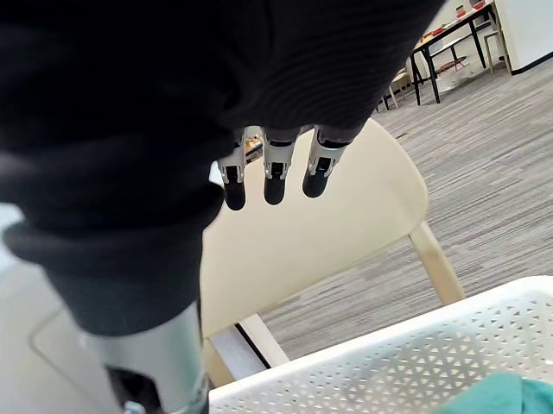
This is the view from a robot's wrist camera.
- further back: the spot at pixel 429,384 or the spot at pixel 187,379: the spot at pixel 429,384
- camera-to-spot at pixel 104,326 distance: 67mm
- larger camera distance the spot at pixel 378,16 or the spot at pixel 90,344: the spot at pixel 90,344
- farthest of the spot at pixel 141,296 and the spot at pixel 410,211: the spot at pixel 410,211
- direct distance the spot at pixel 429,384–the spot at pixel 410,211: 186mm
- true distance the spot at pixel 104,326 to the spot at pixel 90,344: 14mm
